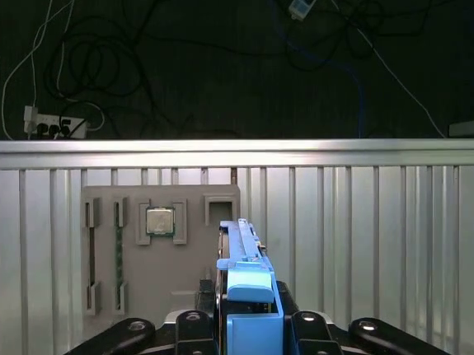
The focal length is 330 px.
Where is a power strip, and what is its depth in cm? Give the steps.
Pixel: (43, 125)
Edges: (23, 119), (86, 134)
Size in pixels = sqrt((86 - 23)^2 + (134 - 119)^2) = 65 px
Real size ≈ 23.7 cm
Distance from the camera = focal length * real size / size in pixels = 330 * 23.7 / 65 = 120.3 cm
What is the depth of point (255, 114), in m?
1.267
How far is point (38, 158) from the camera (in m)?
0.427
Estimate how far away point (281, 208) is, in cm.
44.7
